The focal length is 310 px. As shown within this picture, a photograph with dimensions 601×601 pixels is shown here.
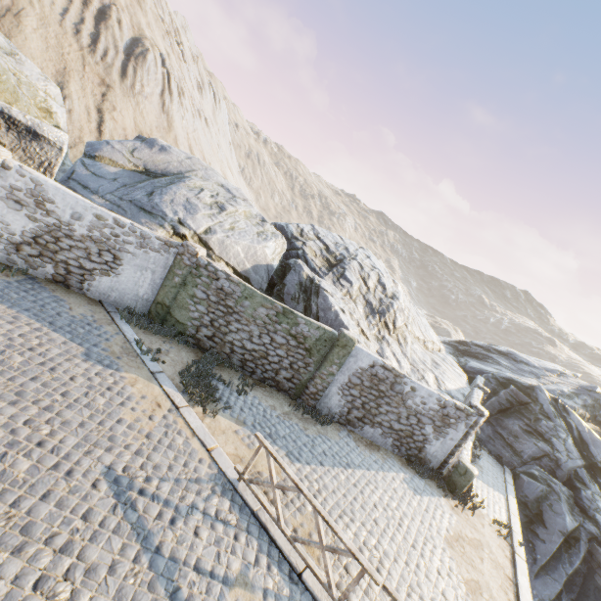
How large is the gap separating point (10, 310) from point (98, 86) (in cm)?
2825

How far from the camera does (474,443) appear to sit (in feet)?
58.6

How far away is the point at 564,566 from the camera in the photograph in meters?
14.4

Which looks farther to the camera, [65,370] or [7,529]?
[65,370]

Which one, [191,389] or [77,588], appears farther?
[191,389]

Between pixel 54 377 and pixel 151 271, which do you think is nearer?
pixel 54 377

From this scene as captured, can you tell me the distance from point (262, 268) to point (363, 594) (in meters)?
11.3

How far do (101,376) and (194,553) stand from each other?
4678mm

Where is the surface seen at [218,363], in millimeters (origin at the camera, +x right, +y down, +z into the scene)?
(-2938, 2267, 11358)

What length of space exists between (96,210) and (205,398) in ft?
22.4

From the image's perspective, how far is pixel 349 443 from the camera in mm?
11210

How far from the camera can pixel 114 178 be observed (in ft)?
41.8

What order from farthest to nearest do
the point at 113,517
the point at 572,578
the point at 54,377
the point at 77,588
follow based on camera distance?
1. the point at 572,578
2. the point at 54,377
3. the point at 113,517
4. the point at 77,588

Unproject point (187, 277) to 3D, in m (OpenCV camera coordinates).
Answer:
(-3.92, -0.81, 10.92)

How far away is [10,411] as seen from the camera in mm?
5988

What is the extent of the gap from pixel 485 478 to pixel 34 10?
44.1 m

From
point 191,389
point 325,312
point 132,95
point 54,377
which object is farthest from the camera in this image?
point 132,95

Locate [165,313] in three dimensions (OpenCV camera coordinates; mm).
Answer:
(-4764, 462, 11173)

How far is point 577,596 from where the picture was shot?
14149 mm

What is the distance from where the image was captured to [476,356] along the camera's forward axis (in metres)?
28.3

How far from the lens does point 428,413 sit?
468 inches

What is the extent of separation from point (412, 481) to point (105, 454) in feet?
32.4

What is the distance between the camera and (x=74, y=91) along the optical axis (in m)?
24.7
